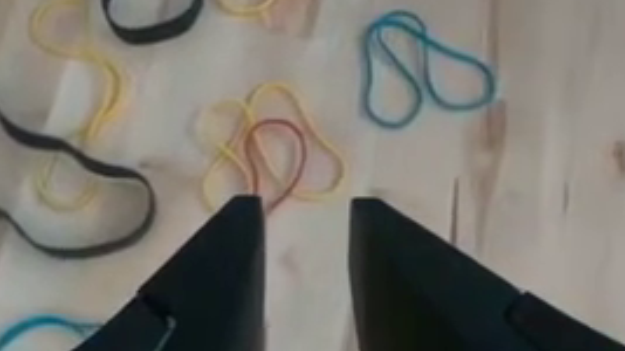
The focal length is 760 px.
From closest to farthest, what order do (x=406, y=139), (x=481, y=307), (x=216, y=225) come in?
1. (x=481, y=307)
2. (x=216, y=225)
3. (x=406, y=139)

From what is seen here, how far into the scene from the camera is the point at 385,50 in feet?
1.410

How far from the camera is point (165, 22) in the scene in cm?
43.0

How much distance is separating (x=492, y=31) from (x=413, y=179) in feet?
0.341

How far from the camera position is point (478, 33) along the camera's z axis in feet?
1.436

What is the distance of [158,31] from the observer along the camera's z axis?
422mm

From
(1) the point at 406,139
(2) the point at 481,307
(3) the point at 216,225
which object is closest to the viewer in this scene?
(2) the point at 481,307

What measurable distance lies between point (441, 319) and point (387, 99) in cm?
35.3

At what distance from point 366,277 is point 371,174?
0.308m

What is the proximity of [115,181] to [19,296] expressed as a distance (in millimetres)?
74

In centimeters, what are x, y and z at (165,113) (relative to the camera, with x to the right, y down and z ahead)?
(-8.1, -3.4, 41.0)

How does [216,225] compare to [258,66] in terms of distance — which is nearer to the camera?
[216,225]

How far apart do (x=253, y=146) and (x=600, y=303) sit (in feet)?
0.612

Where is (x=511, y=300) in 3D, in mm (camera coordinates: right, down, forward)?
(19, 12, 76)

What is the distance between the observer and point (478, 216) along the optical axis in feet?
1.305

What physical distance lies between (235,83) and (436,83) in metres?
0.111

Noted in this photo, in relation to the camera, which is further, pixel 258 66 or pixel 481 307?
pixel 258 66

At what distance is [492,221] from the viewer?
1.305 feet

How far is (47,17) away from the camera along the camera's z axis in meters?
0.428

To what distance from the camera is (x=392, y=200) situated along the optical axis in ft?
1.310

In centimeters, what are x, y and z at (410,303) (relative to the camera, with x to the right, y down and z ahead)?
(1.0, 1.3, 8.0)

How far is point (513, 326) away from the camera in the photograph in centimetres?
7.2

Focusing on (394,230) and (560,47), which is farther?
(560,47)
